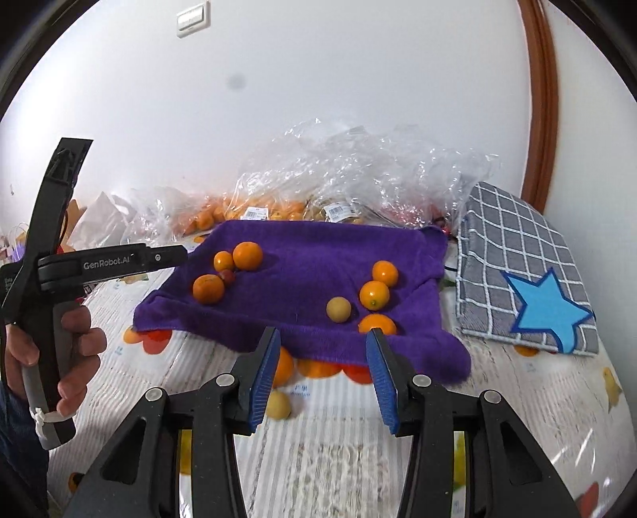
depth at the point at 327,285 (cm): 31
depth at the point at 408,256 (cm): 33
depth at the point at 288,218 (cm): 43
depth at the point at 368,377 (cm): 21
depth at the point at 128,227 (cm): 37
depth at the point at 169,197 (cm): 40
